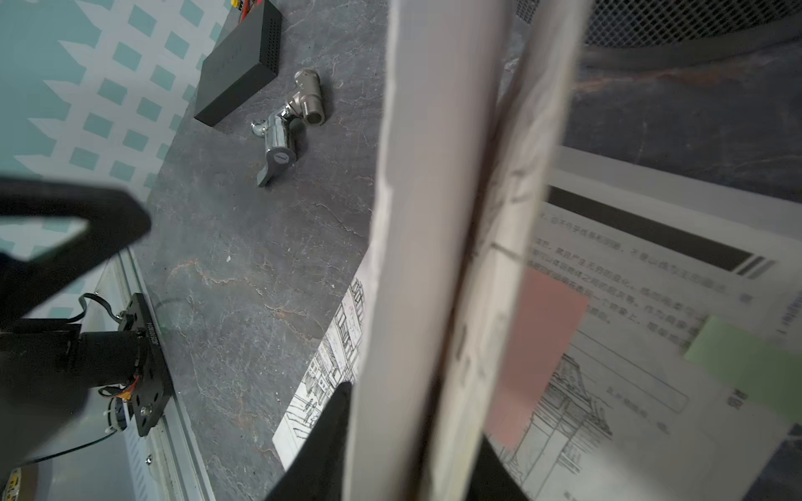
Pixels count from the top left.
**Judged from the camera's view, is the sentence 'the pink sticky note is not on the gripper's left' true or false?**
true

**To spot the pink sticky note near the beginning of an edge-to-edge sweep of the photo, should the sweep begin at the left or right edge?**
right

